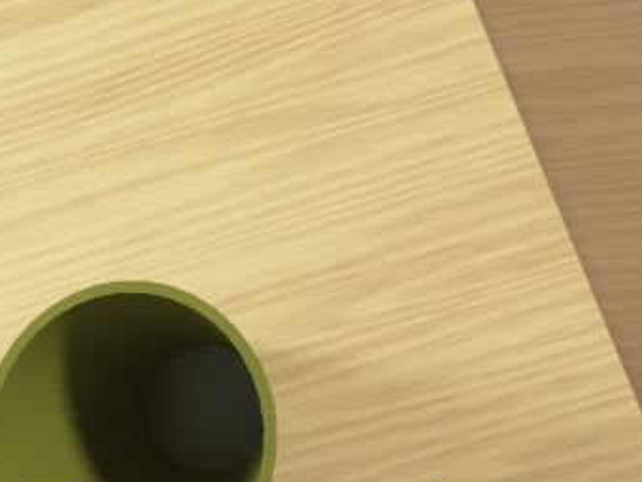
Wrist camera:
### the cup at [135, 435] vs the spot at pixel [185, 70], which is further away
the spot at pixel [185, 70]

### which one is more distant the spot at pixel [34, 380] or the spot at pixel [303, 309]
the spot at pixel [303, 309]

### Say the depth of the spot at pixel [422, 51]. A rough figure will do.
306 mm

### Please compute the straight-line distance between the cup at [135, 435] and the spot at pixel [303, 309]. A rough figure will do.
77 mm

